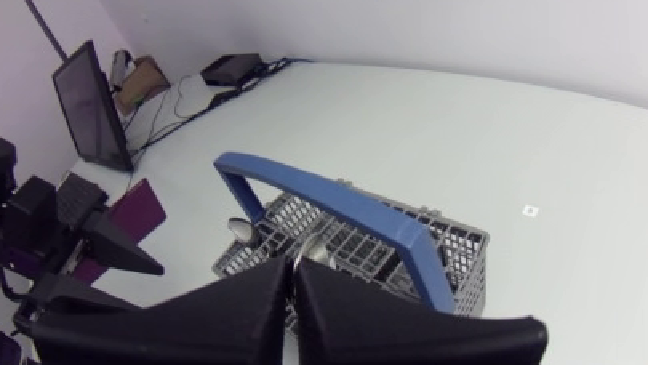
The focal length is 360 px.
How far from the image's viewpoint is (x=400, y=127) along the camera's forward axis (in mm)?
595

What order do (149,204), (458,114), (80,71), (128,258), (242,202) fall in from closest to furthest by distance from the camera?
(128,258)
(242,202)
(458,114)
(149,204)
(80,71)

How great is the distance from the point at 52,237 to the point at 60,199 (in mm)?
996

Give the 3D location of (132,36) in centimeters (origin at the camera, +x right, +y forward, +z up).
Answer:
(-126.2, 203.2, 97.1)

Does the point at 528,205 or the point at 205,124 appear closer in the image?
the point at 528,205

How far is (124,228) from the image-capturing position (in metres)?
0.713

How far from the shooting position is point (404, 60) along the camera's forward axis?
749 mm

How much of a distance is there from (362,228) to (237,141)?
25.27 inches

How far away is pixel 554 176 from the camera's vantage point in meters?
0.397

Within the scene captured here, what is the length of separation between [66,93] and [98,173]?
13.71 inches

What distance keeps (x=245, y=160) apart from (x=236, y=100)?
764 millimetres

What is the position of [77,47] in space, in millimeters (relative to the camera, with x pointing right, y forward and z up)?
(-1718, 2000, 947)

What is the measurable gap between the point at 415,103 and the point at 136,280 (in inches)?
23.18

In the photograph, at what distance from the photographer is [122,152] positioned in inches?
34.28

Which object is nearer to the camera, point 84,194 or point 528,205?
point 528,205

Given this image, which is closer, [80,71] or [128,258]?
[128,258]

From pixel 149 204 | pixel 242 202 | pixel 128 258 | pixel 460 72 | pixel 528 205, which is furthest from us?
pixel 149 204

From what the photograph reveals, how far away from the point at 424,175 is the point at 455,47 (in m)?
0.299

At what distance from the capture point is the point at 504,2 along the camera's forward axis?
48.5 cm

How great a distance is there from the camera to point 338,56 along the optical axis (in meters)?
0.896

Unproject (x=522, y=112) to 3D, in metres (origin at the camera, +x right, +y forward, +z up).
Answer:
(0.312, 0.501, 0.105)

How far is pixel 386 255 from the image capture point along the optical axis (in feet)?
0.920

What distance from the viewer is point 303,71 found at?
0.941 metres
